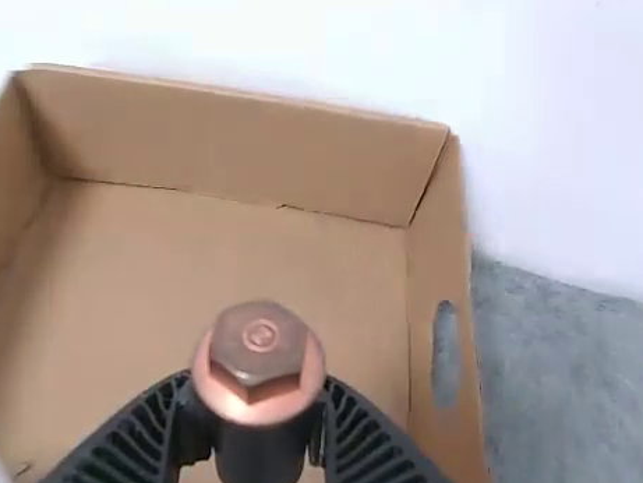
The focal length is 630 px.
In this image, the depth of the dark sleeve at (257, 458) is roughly 113 mm.
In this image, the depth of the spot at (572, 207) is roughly 299 mm.
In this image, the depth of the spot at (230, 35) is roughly 278 mm.
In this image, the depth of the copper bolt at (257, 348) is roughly 107 mm.
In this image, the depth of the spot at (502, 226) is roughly 318 mm.
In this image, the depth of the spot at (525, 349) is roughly 308 mm.
